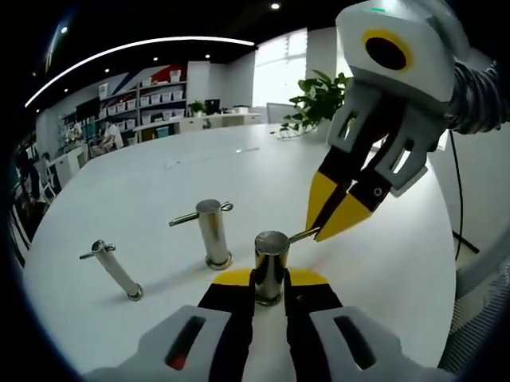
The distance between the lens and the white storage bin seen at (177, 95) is 3773 mm.
